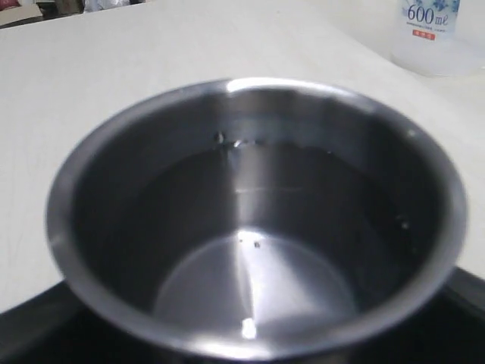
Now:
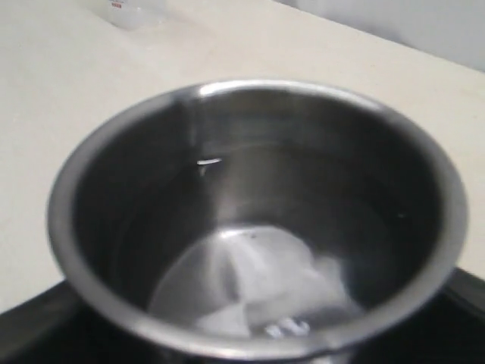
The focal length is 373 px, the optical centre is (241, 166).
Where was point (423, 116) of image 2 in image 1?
out of view
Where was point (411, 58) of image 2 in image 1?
out of view
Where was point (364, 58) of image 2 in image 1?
out of view
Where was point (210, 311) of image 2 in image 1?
out of view
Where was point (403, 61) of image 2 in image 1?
out of view
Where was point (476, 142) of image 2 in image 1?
out of view
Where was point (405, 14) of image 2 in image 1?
out of view
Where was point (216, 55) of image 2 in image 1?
out of view
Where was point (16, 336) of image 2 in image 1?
on the gripper
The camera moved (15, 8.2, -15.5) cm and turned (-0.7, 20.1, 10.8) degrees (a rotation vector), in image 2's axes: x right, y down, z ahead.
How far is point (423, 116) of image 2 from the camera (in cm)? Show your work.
In image 1: out of view, so can't triangulate
Depth by eye ≈ 31.6 cm
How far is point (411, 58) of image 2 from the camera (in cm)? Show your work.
In image 1: out of view, so can't triangulate
Depth by eye ≈ 40.2 cm
